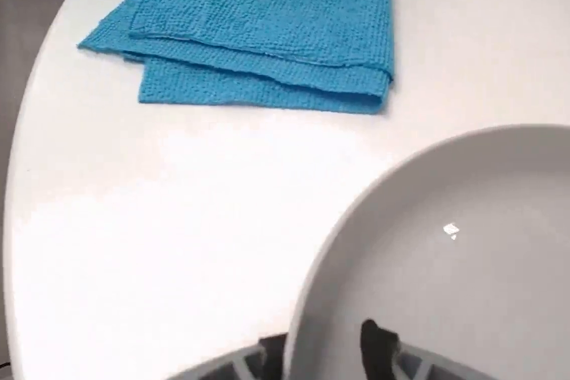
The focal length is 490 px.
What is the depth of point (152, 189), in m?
0.158
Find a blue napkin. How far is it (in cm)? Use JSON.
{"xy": [263, 8], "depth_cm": 22.0}
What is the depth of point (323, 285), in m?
0.124
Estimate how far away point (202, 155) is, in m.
0.169
